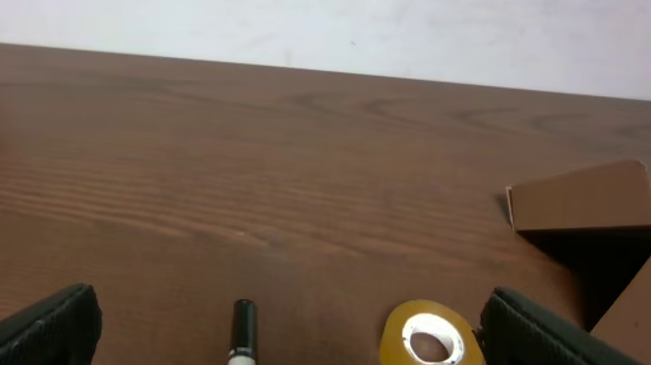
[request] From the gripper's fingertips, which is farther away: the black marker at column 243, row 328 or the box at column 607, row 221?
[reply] the box
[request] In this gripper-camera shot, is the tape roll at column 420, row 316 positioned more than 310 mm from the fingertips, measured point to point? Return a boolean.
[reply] false
